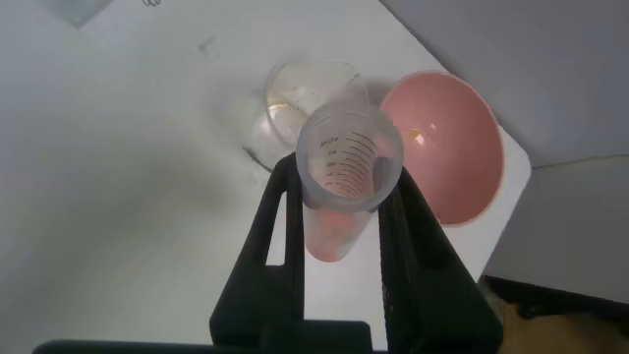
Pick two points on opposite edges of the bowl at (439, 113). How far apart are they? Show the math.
True size ≈ 14.6 cm
Edges: (420, 72), (480, 213)
Size in the image = sqrt((480 - 420)^2 + (213 - 72)^2) = 153 px
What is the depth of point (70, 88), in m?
0.27
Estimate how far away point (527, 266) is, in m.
0.71
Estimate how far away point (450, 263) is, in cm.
8.0
